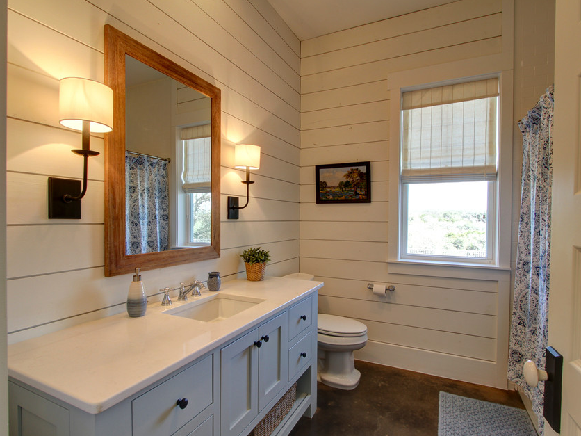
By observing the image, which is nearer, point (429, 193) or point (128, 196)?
point (128, 196)

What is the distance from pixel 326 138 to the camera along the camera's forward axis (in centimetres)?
287

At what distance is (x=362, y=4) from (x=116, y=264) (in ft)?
8.61

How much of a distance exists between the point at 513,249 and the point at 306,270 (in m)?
1.72

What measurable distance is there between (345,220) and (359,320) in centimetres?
93

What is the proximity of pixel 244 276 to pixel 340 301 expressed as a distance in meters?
1.13

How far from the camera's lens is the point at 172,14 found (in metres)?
1.57

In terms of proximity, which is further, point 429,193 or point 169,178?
point 429,193

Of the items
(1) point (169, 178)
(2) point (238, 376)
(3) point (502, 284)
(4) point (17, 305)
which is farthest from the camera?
(3) point (502, 284)

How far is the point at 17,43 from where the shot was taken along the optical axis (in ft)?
3.33

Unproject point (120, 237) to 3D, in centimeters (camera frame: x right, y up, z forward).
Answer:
(-73, -9, 131)

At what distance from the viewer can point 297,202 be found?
294 cm

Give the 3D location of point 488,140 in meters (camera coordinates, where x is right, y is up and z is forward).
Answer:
(1.57, 0.61, 2.35)

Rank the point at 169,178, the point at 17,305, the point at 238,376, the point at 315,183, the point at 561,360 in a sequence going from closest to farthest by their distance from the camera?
1. the point at 561,360
2. the point at 17,305
3. the point at 238,376
4. the point at 169,178
5. the point at 315,183

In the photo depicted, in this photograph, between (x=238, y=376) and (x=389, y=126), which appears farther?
(x=389, y=126)

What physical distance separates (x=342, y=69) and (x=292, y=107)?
0.57 metres

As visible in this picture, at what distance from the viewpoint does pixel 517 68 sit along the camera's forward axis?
2232 millimetres

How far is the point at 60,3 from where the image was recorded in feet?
3.70

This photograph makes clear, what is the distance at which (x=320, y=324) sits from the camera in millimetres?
2359

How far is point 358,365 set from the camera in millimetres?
2638

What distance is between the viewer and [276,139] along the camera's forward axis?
2546 mm

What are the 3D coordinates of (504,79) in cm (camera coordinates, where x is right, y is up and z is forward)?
(162, 104, 224)

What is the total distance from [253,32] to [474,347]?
2.97m
